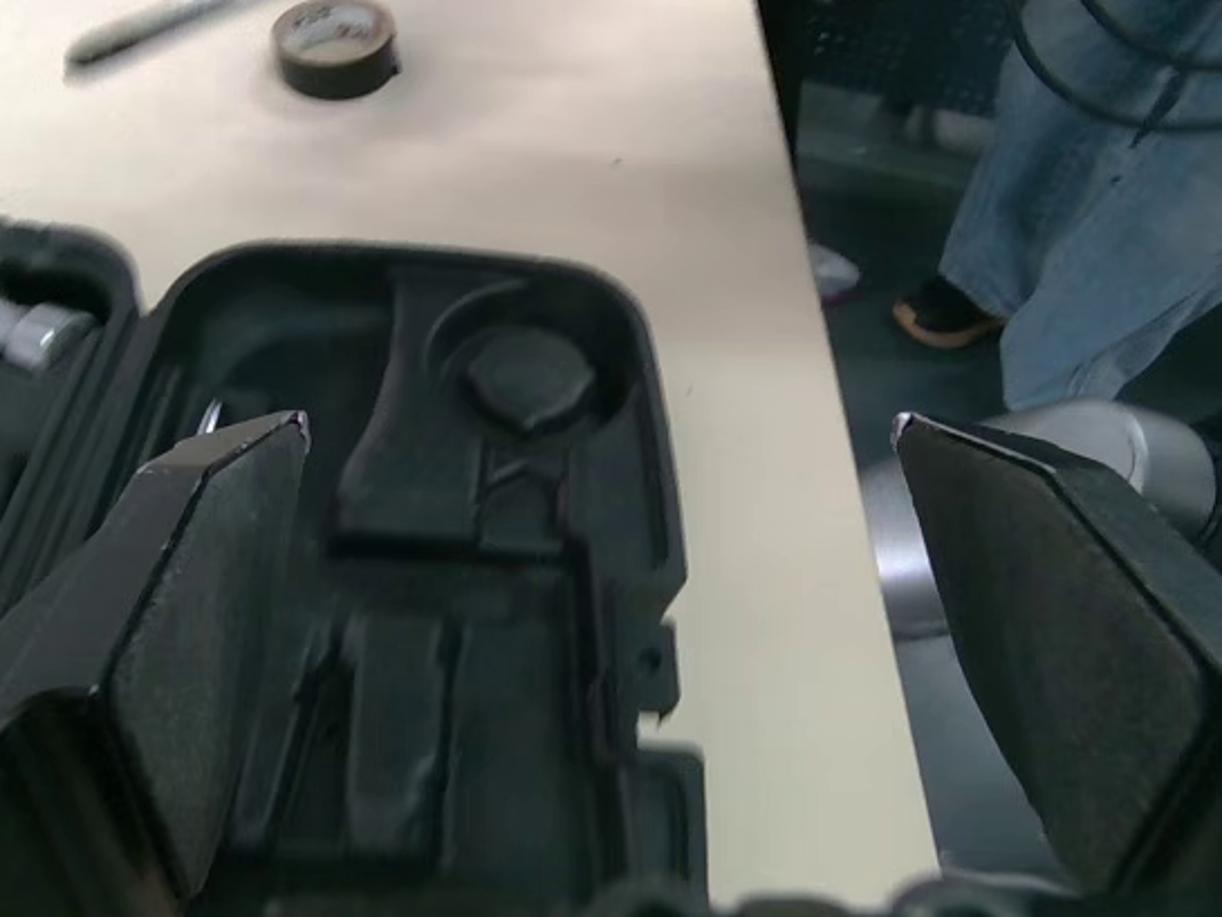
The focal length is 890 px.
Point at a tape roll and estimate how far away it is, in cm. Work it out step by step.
Location: (337, 50)
Edges: (275, 54), (393, 42)
Span in pixels = √((393 − 275)² + (54 − 42)²) = 119 px
Real span ≈ 4.8 cm
Depth = focal length × real span ÷ span in pixels = 890 × 4.8 ÷ 119 = 35.9 cm
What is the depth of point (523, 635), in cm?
21.3
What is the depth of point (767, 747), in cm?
20.6
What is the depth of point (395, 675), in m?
0.19
